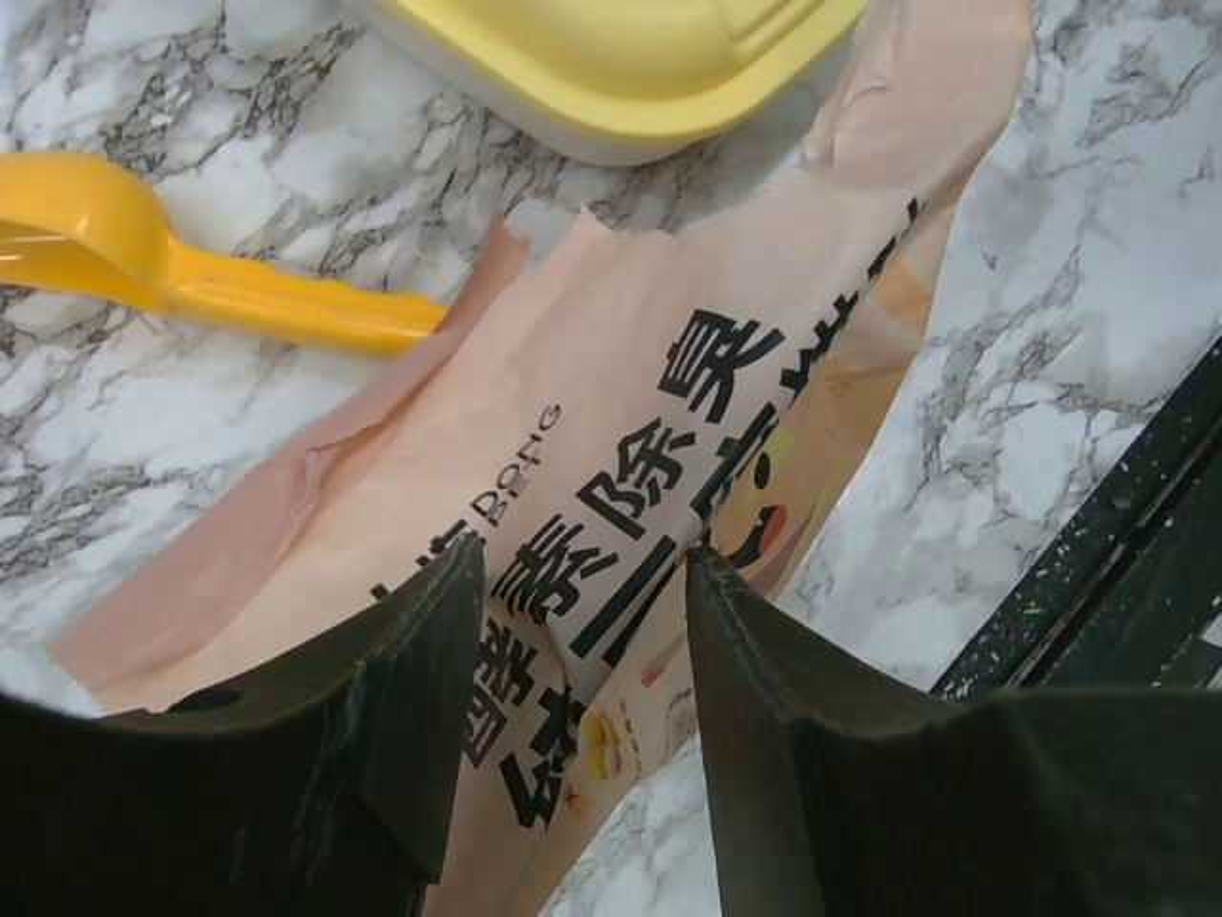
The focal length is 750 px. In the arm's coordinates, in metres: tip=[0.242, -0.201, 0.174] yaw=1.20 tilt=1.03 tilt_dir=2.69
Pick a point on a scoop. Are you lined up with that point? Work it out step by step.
Scoop: pixel (86, 230)
Spot straight below the gripper: (584, 561)
Offset right in the image ≈ -0.156 m
Offset up in the image ≈ 0.112 m
Image right, in the arm's axes = (cos(yaw), sin(yaw)) = (cos(1.20), sin(1.20)) = (0.362, 0.932)
Image up, in the arm's axes = (-sin(yaw), cos(yaw)) = (-0.932, 0.362)
Move = offset right × image right + offset up × image up = -0.156 × (0.362, 0.932) + 0.112 × (-0.932, 0.362) = (-0.161, -0.105) m
Target = tip + move = (0.242, -0.201) + (-0.161, -0.105) = (0.081, -0.306) m
Distance to move = √((-0.161)² + (-0.105)²) = 0.192 m
Lined up (within 0.02 m)? 0.192 ≥ 0.02, so no
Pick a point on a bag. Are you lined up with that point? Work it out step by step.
Bag: pixel (655, 390)
Spot straight below the gripper: (584, 561)
Offset right in the image ≈ 0.014 m
Offset up in the image ≈ 0.033 m
Image right, in the arm's axes = (cos(yaw), sin(yaw)) = (cos(1.20), sin(1.20)) = (0.362, 0.932)
Image up, in the arm's axes = (-sin(yaw), cos(yaw)) = (-0.932, 0.362)
Move = offset right × image right + offset up × image up = 0.014 × (0.362, 0.932) + 0.033 × (-0.932, 0.362) = (-0.026, 0.025) m
Target = tip + move = (0.242, -0.201) + (-0.026, 0.025) = (0.216, -0.176) m
Distance to move = √((-0.026)² + 0.025²) = 0.036 m
Lined up (within 0.02 m)? 0.036 ≥ 0.02, so no
